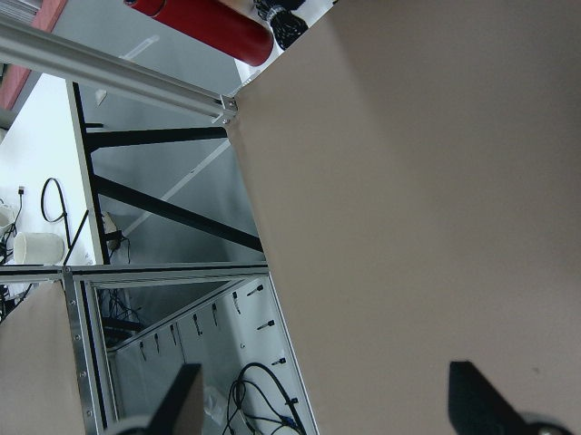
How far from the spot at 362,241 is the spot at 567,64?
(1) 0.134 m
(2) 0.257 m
(2) 0.257 m
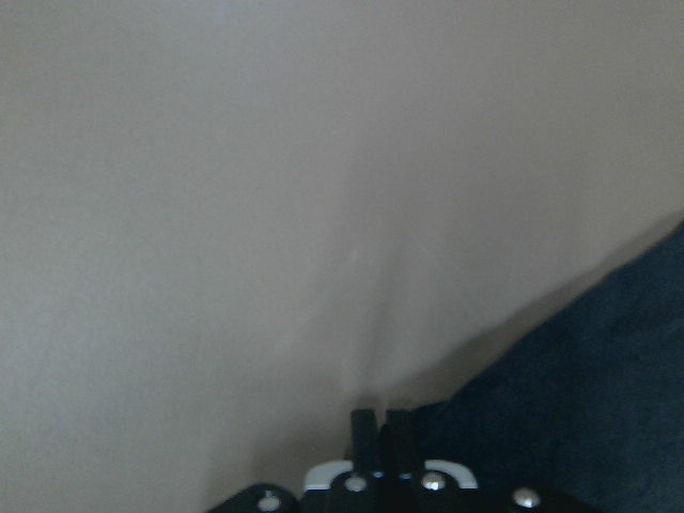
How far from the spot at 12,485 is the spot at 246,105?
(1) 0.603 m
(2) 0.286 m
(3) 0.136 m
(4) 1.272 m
(3) 0.136 m
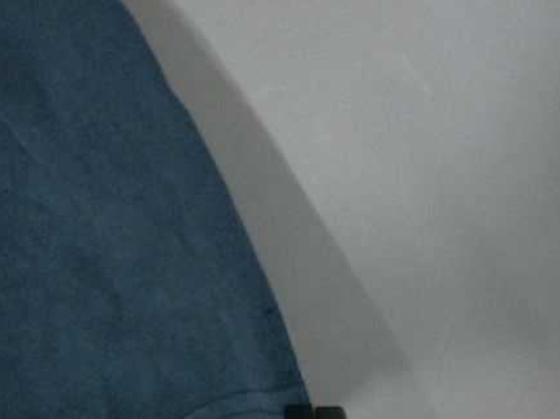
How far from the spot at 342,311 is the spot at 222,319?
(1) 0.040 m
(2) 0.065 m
(1) 0.040 m
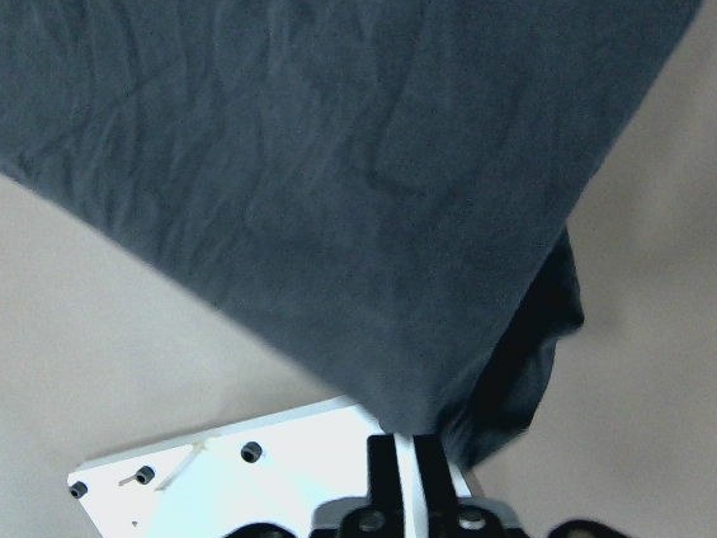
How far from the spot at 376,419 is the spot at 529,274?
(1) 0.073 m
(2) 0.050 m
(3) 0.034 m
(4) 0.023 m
(1) 0.073 m
